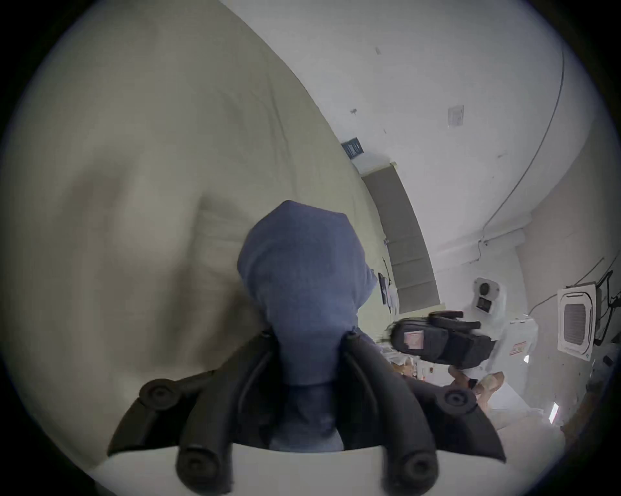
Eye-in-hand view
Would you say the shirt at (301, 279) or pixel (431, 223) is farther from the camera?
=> It's pixel (431, 223).
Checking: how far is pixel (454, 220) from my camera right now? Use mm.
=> Roughly 2709 mm from the viewpoint.
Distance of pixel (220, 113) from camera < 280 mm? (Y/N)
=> Y.
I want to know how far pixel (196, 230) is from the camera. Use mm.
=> It's roughly 101 mm from the lens.
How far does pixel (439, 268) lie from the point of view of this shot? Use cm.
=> Close to 428.9 cm.
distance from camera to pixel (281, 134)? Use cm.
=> About 25.6 cm.
